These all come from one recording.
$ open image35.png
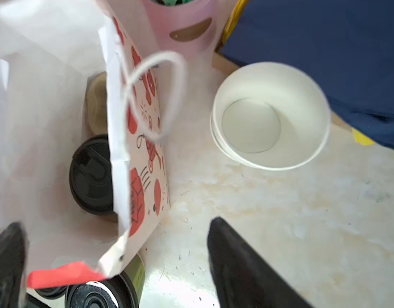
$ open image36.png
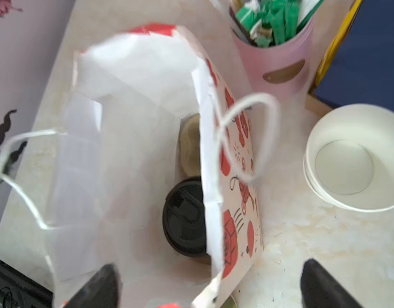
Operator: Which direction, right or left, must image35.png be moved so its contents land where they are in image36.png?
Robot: right
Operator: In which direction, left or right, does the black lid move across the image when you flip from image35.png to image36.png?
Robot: right
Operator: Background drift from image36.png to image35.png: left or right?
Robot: left
